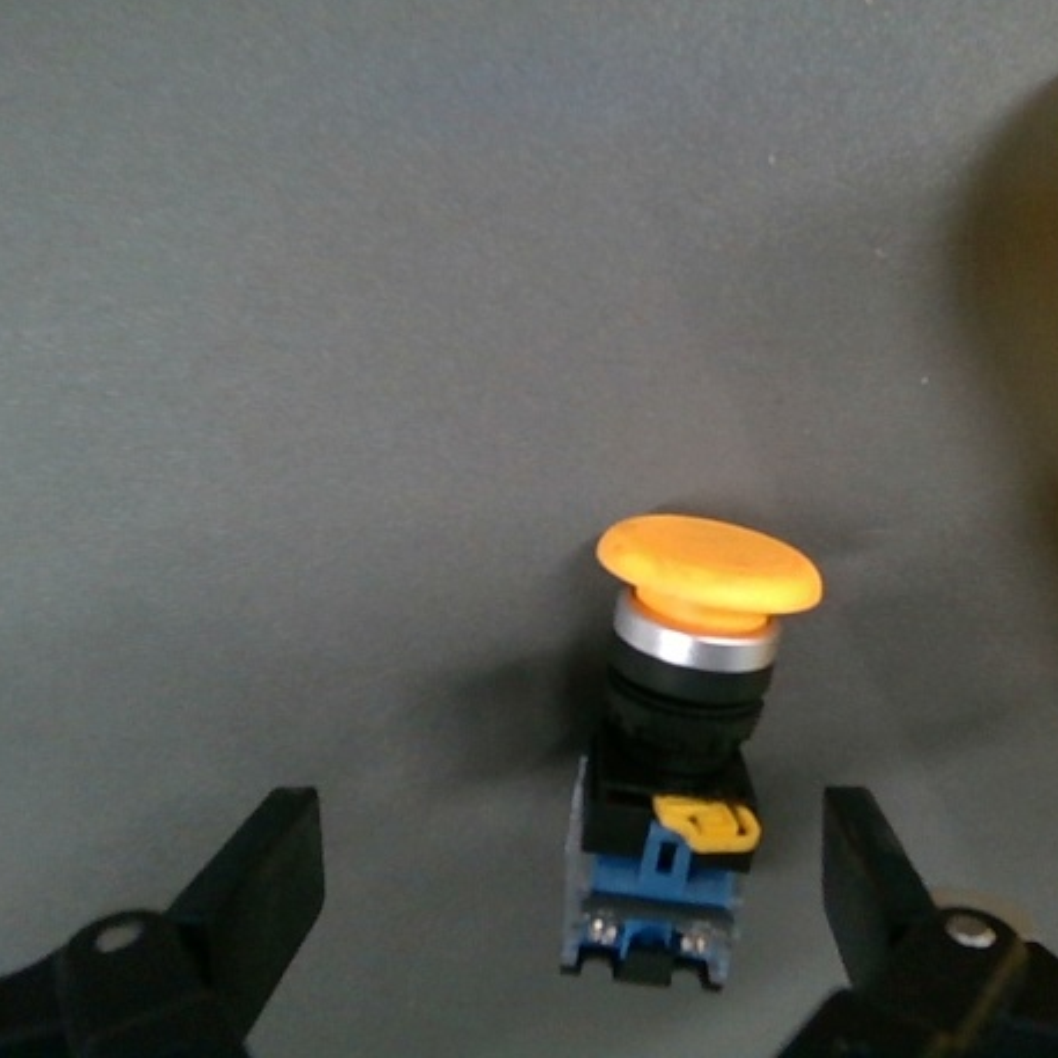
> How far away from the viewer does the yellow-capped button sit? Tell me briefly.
That's 149 mm.
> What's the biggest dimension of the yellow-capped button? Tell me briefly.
Around 39 mm, longest side.
